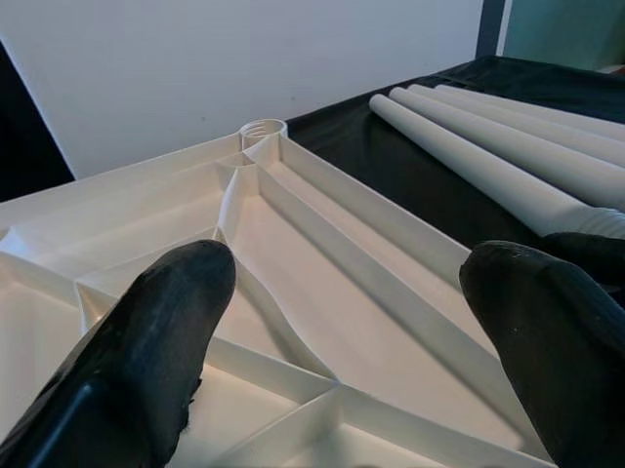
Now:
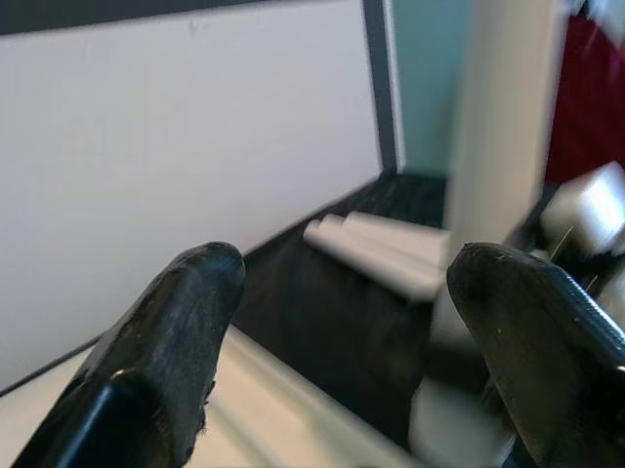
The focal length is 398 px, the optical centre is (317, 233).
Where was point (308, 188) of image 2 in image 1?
[394, 58]
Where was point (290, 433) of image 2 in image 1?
[366, 235]
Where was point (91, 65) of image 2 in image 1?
out of view
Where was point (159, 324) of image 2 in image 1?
on the gripper
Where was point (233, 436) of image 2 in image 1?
[309, 233]
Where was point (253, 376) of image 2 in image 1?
[331, 191]
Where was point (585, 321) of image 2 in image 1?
on the gripper
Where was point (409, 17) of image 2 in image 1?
out of view
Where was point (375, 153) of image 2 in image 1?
[474, 33]
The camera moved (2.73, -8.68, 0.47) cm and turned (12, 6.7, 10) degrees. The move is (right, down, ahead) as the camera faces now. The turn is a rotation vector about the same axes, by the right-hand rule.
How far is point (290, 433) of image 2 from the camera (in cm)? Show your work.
Match in image 1: (366, 235)
Lens distortion: small
Corrected for the turn = (366, 235) rotated by (-12, -6.7, -10) degrees = (327, 314)
Shift in y = 314 - 433 = -119 px
Pixels from centre = 314 - 233 = 81 px
Depth = (focal length · move down - pixels from centre · move ahead) / shift = (398 · (-8.68) - 81 · 0.47) / (-119) = (-3454.64 - 38.07) / (-119) = -3492.71 / (-119) = 29.4 cm
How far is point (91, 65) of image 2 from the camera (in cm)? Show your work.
Match in image 1: out of view, so can't triangulate
Depth ≈ 49.4 cm
